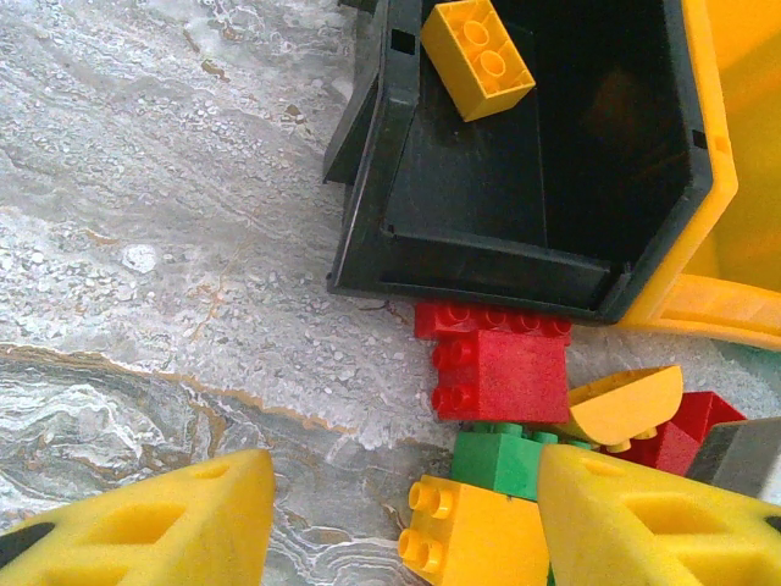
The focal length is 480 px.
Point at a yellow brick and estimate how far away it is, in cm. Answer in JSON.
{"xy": [476, 55], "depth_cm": 22.0}
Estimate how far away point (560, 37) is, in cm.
24.1
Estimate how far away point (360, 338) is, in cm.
18.6
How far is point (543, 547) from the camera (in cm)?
15.9
